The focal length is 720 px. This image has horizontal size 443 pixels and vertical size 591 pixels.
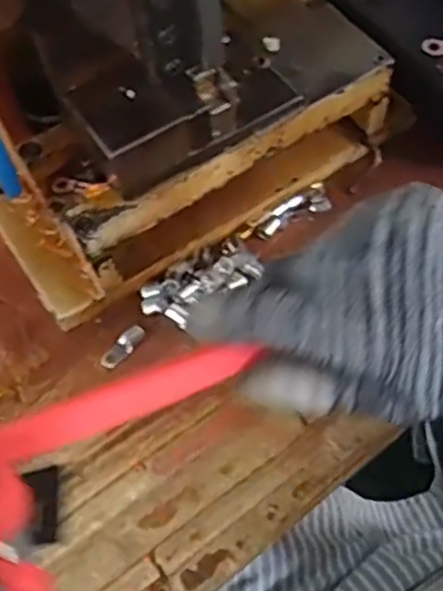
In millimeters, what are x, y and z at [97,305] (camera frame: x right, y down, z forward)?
(-82, 7, 486)

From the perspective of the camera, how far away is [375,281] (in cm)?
23.4

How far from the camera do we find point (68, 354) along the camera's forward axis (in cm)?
48.3

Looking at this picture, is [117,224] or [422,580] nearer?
[117,224]

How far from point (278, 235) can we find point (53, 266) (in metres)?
0.16

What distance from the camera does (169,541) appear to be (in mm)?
416

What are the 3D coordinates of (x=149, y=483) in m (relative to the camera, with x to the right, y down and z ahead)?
(-0.042, 0.112, 0.434)

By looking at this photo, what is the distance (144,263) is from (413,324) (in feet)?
0.94

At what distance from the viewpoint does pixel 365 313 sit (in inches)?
9.15

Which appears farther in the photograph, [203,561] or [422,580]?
[422,580]

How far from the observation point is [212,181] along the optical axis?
45.9 cm

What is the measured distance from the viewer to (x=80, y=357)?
1.577 feet

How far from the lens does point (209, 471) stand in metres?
0.43

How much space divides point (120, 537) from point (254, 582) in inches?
4.82

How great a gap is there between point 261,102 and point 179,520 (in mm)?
259

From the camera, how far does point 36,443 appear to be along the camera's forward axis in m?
0.24

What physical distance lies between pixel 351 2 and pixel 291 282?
1.203ft

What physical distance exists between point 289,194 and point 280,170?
2.0 centimetres

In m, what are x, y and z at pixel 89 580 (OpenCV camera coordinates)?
(-0.072, 0.158, 0.407)

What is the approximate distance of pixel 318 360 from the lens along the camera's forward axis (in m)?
0.24
